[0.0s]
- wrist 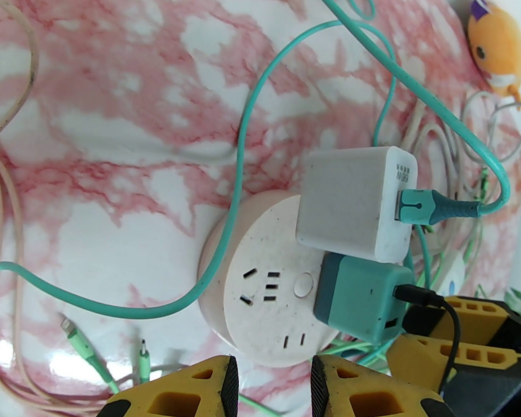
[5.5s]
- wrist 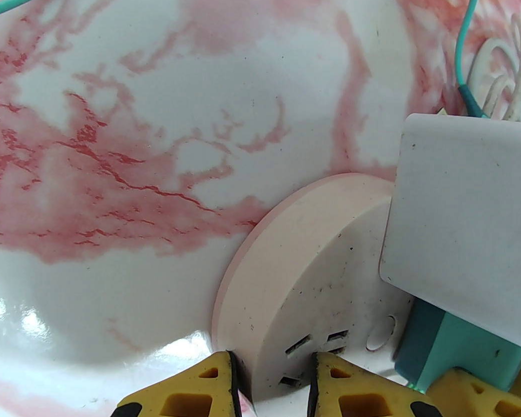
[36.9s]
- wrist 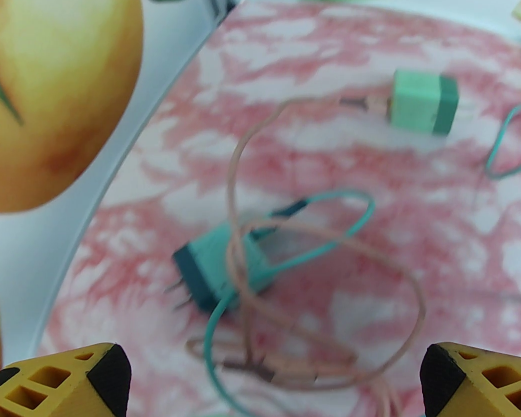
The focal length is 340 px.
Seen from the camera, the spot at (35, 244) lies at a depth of 0.26 metres.
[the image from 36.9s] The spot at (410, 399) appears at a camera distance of 0.14 metres.
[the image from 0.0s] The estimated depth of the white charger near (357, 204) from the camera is 0.14 metres.
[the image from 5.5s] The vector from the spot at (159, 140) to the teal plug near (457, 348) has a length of 0.11 metres.
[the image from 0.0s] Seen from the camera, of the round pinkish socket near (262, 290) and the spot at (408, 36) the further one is the spot at (408, 36).
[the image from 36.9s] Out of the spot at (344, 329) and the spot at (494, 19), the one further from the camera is the spot at (494, 19).
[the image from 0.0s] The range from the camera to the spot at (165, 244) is 0.16 metres.
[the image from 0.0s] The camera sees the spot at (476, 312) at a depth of 0.15 metres.
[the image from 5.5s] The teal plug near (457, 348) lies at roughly 0.09 metres from the camera.
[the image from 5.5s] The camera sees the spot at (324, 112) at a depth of 0.10 metres.
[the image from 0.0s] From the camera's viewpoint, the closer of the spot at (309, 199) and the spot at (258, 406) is the spot at (309, 199).
